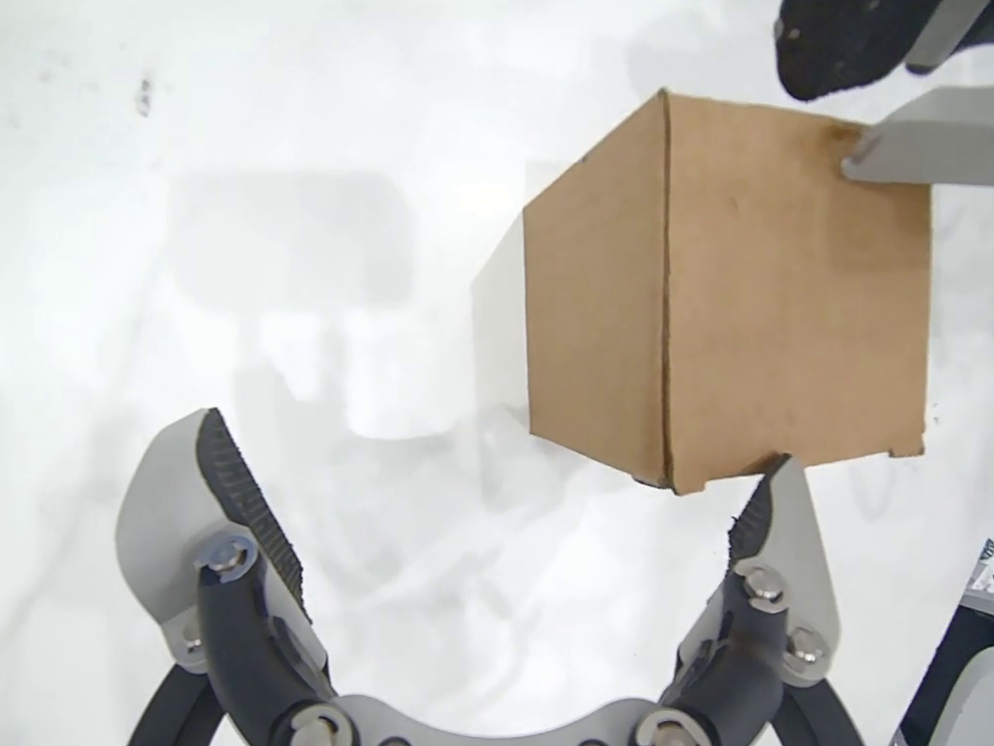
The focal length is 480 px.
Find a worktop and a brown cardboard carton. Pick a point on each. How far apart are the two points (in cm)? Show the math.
Worktop: pixel (71, 192), depth ≈ 12.7 cm
Brown cardboard carton: pixel (729, 289), depth ≈ 9.9 cm
Difference in the image plane ≈ 17.3 cm
Depth difference = 12.7 - 9.9 = 2.8 cm
Distance = sqrt(difference in the image plane^2 + depth difference^2) = sqrt(17.3^2 + 2.8^2) = 17.5 cm
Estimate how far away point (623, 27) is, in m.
0.16
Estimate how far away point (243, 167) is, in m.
0.14
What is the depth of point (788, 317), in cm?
10.3
